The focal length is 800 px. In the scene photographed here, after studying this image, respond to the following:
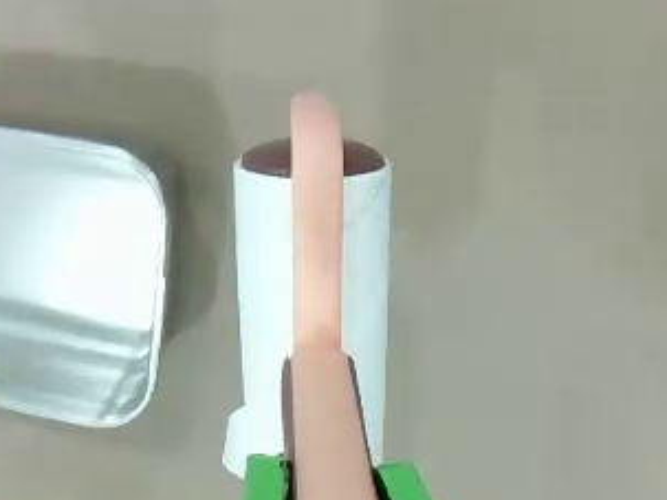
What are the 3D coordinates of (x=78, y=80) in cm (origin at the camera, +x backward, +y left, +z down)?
(-35.5, 11.9, -8.0)

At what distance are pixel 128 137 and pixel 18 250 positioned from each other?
0.085 meters

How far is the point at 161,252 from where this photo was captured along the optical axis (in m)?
0.316

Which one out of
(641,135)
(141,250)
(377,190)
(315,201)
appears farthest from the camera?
(141,250)

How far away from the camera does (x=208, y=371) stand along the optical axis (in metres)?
0.393

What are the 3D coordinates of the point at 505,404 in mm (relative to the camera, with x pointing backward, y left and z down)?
(-384, -85, 76)

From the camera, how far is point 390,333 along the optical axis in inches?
14.89

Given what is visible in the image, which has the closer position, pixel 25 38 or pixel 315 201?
pixel 315 201

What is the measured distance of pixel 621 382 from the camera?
1.233ft

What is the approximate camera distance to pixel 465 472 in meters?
0.398

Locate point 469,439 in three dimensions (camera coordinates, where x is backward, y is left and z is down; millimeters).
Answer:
(-392, -69, 96)

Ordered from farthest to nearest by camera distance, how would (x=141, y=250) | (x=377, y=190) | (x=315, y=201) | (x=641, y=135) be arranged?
1. (x=141, y=250)
2. (x=641, y=135)
3. (x=377, y=190)
4. (x=315, y=201)

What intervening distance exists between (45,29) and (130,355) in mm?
163

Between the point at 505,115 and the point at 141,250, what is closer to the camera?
the point at 505,115

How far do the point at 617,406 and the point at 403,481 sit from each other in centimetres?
26.7

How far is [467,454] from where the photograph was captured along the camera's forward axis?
15.52 inches

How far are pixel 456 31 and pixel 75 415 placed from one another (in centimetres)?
23.8

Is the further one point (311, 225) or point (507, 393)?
point (507, 393)

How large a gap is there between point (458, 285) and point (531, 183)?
58 mm

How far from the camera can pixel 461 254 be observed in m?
0.365

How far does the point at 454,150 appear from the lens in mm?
351

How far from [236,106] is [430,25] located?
9.3 centimetres

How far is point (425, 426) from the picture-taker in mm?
392
